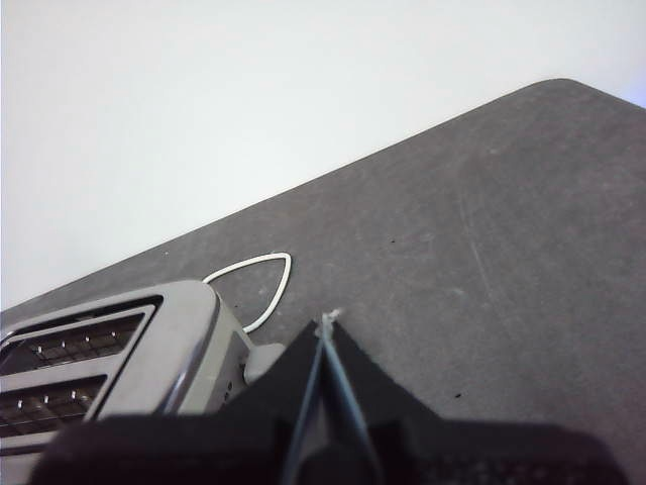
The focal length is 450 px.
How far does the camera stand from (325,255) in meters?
0.617

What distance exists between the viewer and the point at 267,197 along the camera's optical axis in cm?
83.8

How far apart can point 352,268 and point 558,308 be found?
24.1cm

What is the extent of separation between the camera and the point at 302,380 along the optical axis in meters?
0.092

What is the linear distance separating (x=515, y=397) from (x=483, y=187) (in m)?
0.311

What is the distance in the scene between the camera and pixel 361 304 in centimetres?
50.9

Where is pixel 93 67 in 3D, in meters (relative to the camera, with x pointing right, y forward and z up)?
(-0.357, 0.686, 0.261)

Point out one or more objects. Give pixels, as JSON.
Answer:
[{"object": "thin white cord", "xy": [286, 271]}]

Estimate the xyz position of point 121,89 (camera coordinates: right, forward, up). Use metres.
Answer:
(-0.324, 0.708, 0.235)

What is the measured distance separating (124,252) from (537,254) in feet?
2.365

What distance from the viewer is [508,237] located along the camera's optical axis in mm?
502

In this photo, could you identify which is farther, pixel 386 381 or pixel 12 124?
pixel 12 124

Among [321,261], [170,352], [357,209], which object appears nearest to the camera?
[170,352]

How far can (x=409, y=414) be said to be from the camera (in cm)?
8.1

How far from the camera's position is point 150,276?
0.768 meters

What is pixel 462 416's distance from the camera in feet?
1.187

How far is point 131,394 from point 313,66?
0.599 m

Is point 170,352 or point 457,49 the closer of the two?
point 170,352
